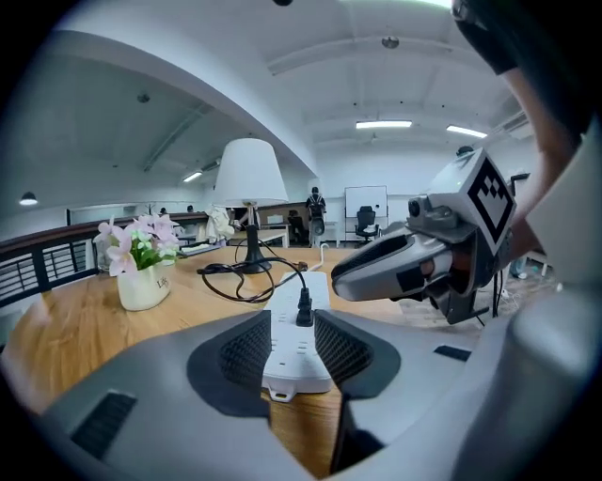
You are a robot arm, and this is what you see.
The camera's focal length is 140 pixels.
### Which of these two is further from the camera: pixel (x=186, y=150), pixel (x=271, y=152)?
I'd go with pixel (x=186, y=150).

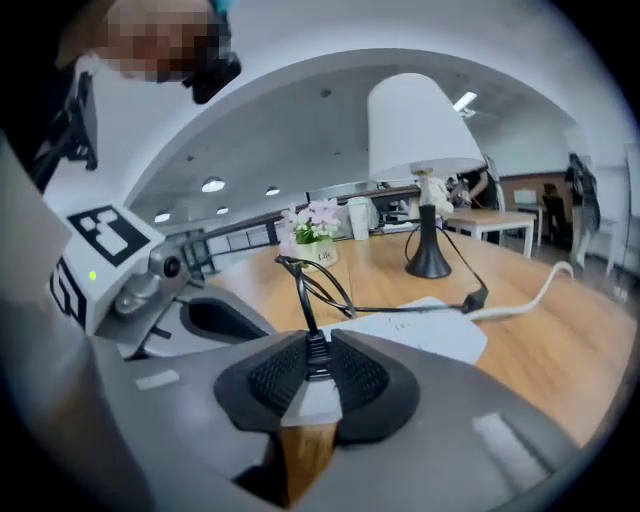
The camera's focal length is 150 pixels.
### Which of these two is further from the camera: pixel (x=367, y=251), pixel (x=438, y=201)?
I'd go with pixel (x=438, y=201).

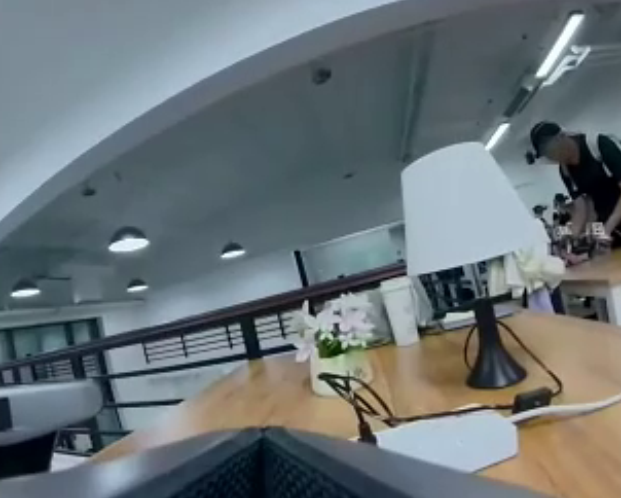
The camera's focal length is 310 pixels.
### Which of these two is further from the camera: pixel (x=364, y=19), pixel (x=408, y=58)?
I'd go with pixel (x=408, y=58).

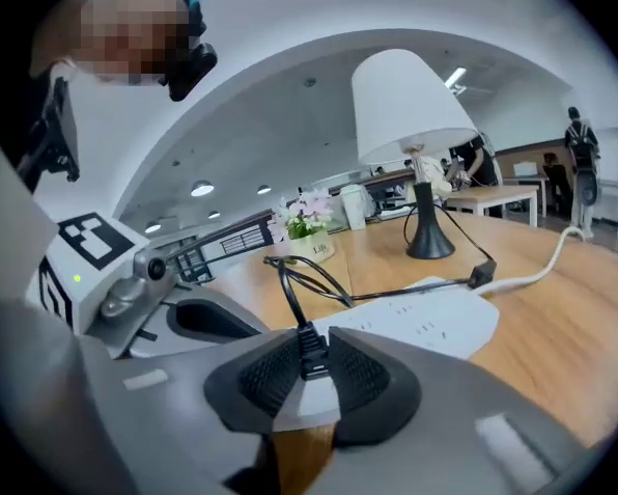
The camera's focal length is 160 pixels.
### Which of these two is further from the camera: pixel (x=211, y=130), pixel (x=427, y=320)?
I'd go with pixel (x=211, y=130).

